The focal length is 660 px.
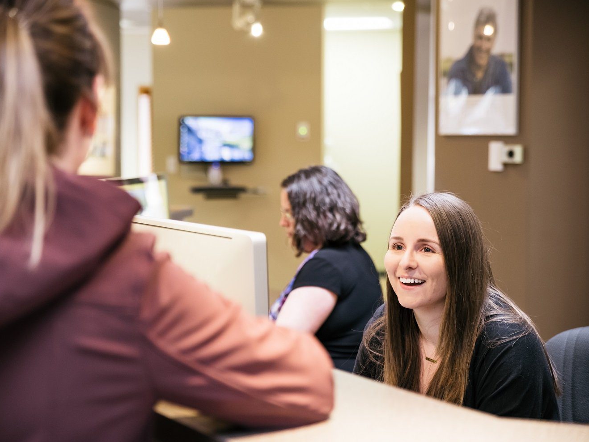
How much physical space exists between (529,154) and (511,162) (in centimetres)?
10

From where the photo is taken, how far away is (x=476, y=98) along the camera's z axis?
3547 millimetres

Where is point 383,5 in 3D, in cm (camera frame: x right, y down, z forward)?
(83, -202, 625)

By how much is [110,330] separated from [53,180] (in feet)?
0.50

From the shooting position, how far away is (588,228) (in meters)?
3.50

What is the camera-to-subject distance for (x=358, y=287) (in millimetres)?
2197

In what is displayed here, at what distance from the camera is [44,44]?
2.12 feet

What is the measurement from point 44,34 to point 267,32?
591cm

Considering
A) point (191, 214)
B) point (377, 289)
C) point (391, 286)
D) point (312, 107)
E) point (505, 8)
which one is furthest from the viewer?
point (312, 107)

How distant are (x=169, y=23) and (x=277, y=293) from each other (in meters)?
2.86

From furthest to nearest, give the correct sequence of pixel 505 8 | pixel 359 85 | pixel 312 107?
pixel 359 85
pixel 312 107
pixel 505 8

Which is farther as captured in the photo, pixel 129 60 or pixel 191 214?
pixel 129 60

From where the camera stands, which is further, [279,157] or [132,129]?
[132,129]

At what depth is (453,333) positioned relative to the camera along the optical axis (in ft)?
5.09

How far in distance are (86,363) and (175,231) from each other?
2.08 ft

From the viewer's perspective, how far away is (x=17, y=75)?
2.03 ft

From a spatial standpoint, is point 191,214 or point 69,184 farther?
point 191,214

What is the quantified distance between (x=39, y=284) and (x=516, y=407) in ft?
3.91

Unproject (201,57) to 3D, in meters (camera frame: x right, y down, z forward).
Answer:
(-0.90, -1.59, 6.45)

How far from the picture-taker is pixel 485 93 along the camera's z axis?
11.5ft

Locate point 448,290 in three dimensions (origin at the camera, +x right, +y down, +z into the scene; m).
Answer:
(0.36, 0.16, 1.57)

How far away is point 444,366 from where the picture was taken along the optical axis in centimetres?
154

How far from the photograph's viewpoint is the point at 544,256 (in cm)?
348
